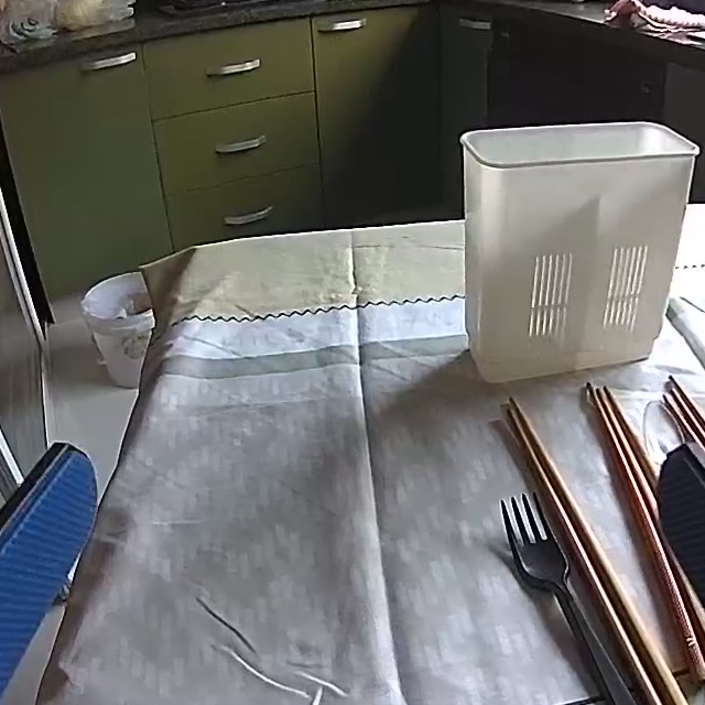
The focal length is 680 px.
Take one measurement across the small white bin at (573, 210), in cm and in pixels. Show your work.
Physical span ≈ 16.5 cm
Edges: (579, 126), (585, 367)
Span in the image = √((585 - 579)² + (367 - 126)²) = 241 px
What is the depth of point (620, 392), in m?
0.432
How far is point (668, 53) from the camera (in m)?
1.199
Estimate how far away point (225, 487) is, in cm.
37.7
